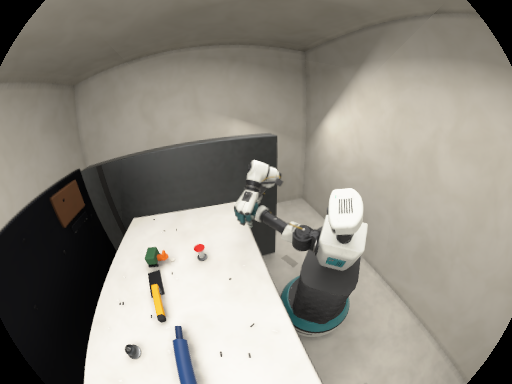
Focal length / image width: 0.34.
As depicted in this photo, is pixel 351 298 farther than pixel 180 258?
Yes

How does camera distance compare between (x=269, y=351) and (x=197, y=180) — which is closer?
(x=269, y=351)

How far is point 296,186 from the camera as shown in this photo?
9.142 ft

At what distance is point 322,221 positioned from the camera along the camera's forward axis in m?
2.286

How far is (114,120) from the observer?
1.577 metres

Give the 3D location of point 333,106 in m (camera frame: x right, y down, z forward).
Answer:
(0.909, -1.003, 1.703)

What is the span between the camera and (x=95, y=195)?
101.2 cm

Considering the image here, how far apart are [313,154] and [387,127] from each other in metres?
1.288

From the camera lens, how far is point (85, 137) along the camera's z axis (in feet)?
4.864

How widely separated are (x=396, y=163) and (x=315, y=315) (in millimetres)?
1316

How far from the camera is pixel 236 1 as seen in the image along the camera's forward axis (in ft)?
2.313

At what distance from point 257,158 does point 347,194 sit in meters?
0.894

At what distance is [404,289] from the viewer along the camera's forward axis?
98.9 centimetres

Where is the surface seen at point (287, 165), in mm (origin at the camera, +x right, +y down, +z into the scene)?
(481, -405, 2574)

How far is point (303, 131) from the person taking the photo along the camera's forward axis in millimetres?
2402

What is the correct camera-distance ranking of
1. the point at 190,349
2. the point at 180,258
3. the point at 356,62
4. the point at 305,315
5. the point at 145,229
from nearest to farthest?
the point at 190,349 < the point at 180,258 < the point at 305,315 < the point at 145,229 < the point at 356,62

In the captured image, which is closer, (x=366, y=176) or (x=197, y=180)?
(x=197, y=180)

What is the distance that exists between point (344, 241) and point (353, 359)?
43.41 inches

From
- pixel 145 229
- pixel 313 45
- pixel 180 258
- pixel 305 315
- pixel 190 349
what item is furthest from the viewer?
pixel 313 45

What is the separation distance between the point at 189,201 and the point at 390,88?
6.323ft

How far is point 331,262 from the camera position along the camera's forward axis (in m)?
0.699

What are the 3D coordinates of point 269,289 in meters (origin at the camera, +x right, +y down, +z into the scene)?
(0.057, 0.409, 0.640)

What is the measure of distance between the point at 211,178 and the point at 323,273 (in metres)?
0.997
